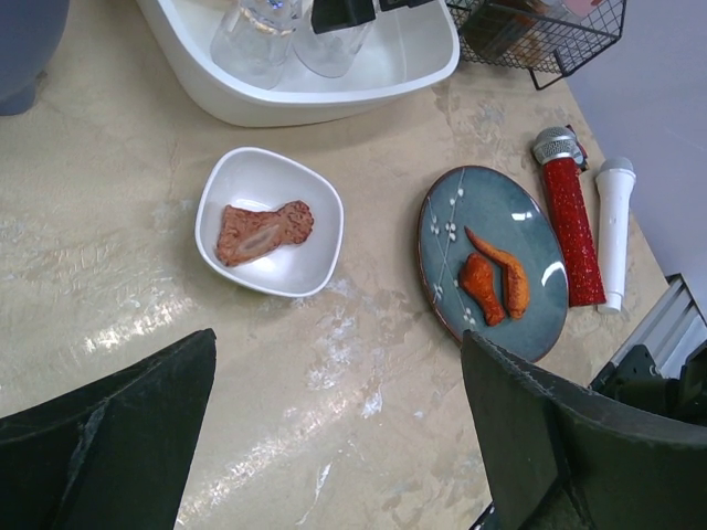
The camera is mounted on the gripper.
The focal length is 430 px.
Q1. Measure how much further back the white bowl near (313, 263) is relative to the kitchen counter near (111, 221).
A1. approximately 4.9 cm

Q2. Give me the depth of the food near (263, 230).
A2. approximately 32.4 cm

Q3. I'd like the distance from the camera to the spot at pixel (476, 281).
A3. approximately 40.8 cm

